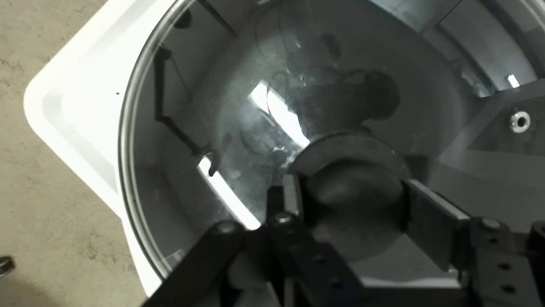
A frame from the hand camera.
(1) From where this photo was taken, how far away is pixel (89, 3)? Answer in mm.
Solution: 1169 millimeters
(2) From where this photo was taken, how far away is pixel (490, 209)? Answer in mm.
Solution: 209 millimeters
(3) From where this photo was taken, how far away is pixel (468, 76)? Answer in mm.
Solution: 218 millimeters
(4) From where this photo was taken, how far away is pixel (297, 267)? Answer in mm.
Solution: 97 millimeters
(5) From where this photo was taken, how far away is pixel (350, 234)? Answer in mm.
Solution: 149 millimeters
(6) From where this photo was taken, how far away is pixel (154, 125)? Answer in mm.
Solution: 222 millimeters
